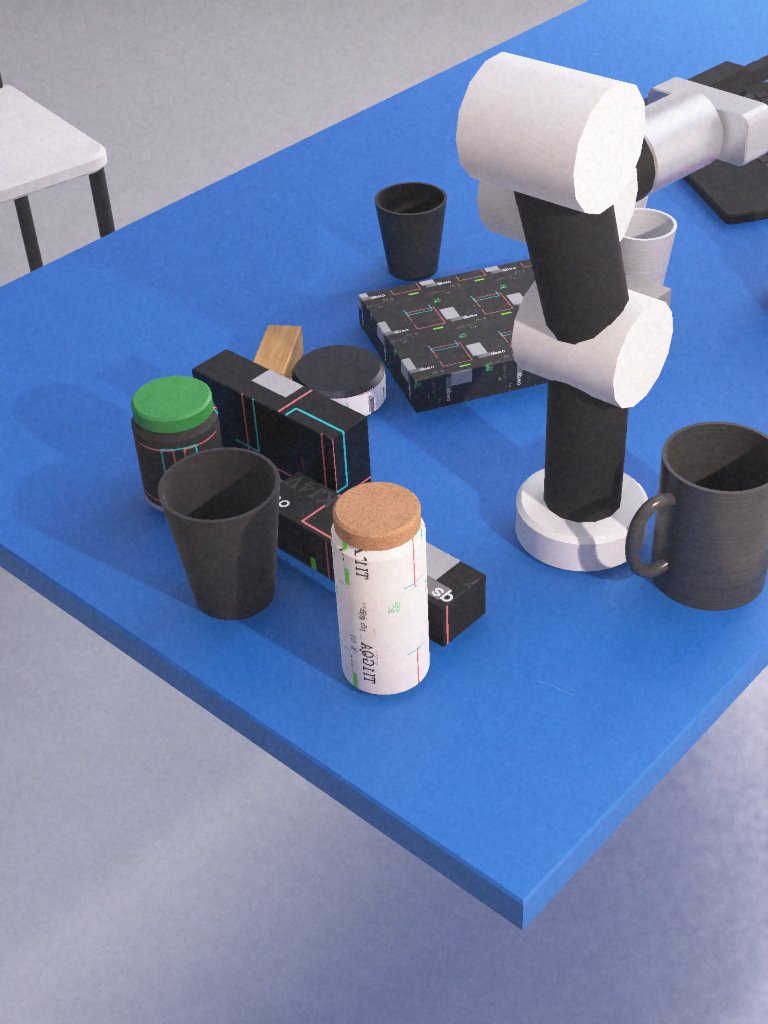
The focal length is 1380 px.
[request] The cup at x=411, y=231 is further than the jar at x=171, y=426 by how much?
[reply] 0.30 m
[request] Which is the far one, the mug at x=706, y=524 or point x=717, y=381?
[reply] point x=717, y=381
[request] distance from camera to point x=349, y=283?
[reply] 1.44 m
